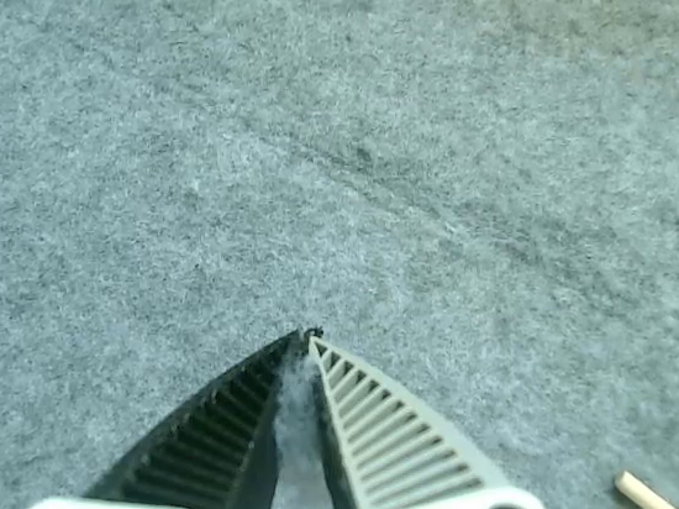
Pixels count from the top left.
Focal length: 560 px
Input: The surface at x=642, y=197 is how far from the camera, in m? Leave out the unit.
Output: 0.188
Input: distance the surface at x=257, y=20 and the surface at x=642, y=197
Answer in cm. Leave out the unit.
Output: 15.2
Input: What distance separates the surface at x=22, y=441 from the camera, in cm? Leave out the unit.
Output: 17.0
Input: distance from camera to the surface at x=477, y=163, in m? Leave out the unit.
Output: 0.194
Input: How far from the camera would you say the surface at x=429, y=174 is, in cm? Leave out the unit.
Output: 19.3
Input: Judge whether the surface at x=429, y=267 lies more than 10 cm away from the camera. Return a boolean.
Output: True
